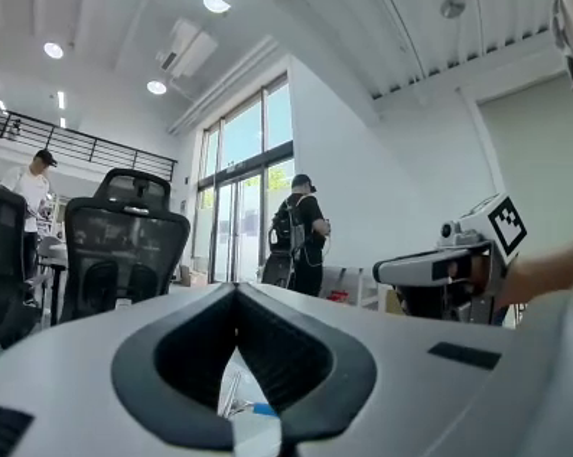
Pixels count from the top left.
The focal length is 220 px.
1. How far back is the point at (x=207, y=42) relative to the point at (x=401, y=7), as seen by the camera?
Close to 2.05 meters.
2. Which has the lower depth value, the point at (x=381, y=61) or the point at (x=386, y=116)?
the point at (x=381, y=61)
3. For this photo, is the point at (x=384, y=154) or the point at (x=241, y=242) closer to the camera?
Should be the point at (x=384, y=154).
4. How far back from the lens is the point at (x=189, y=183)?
About 5.15 meters.
